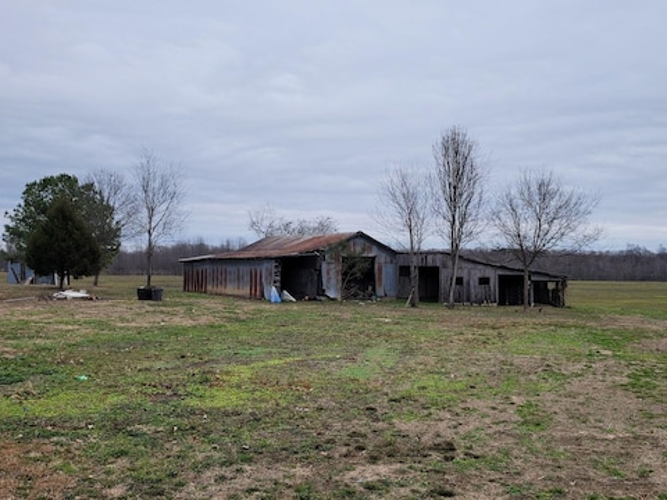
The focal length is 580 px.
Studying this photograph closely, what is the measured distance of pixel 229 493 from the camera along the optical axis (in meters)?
4.53

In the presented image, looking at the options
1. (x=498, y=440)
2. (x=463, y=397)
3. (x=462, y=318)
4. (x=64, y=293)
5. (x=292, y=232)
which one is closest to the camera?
(x=498, y=440)

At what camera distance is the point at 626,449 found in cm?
561

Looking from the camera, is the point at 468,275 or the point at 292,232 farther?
the point at 292,232

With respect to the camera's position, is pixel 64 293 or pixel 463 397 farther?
pixel 64 293

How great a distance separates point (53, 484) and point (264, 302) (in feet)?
83.6

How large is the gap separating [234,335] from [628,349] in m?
9.53

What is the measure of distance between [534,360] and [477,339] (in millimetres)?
3460

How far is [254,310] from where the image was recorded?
23.5 metres

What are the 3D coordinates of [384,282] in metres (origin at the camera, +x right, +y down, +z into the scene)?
(3.10, 1.99, 34.96)

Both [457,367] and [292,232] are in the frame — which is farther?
[292,232]

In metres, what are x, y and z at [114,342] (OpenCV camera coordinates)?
(-4.74, 2.01, 12.92)

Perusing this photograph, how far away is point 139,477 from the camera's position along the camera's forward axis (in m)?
4.86

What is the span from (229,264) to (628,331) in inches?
960

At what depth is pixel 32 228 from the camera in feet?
126

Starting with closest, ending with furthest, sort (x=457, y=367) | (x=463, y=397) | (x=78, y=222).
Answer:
1. (x=463, y=397)
2. (x=457, y=367)
3. (x=78, y=222)

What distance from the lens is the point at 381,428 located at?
633cm

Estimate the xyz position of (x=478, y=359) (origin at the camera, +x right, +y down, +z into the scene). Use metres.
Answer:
(2.86, 2.15, 11.21)

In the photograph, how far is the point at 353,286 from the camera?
112 feet

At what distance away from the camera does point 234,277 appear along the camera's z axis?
35330 mm

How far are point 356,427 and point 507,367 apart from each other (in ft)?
15.9

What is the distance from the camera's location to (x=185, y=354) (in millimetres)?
11304

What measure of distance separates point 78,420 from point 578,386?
271 inches
